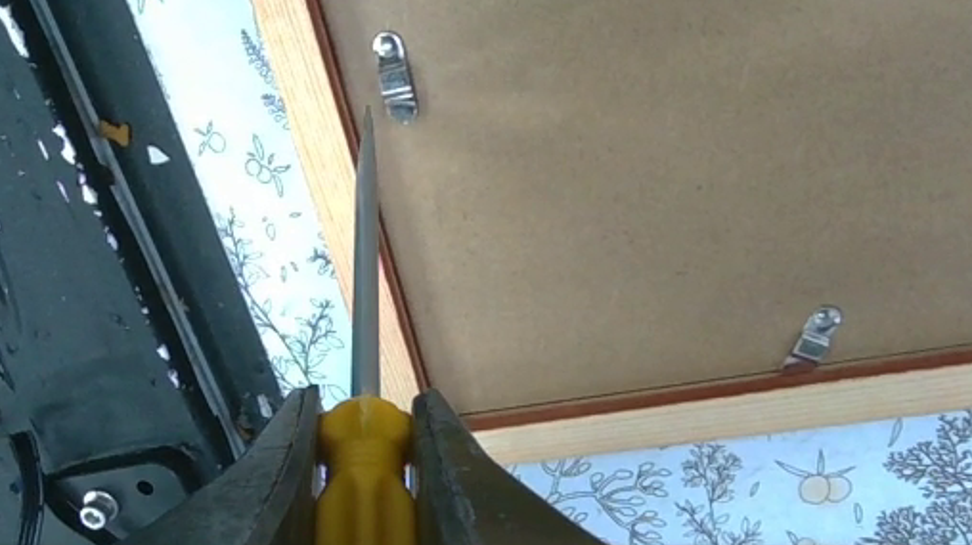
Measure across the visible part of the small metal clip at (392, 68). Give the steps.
Physical size ≈ 2.4 cm
Opposite edges: (384, 31), (404, 122)
Size in the image = √((404 − 384)² + (122 − 31)²) = 93 px
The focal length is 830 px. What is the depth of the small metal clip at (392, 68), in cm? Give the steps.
Depth = focal length × physical size / size in the image = 830 × 2.4 / 93 = 21.4 cm
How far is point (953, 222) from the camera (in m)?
0.207
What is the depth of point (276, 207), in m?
0.249
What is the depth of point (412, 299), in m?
0.244
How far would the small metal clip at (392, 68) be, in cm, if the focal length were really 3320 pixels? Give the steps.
Depth = focal length × physical size / size in the image = 3320 × 2.4 / 93 = 85.7 cm
